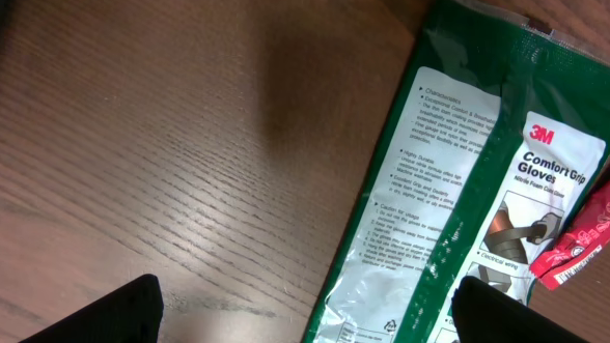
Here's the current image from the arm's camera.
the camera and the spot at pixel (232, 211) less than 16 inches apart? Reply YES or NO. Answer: YES
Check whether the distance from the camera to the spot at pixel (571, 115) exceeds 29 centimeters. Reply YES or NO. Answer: NO
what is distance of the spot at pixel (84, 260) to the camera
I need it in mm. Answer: 203 millimeters
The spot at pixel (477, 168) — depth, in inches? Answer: 7.5 inches
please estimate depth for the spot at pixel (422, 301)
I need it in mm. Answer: 206 millimeters
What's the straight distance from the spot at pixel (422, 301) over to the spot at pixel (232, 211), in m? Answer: 0.129 meters
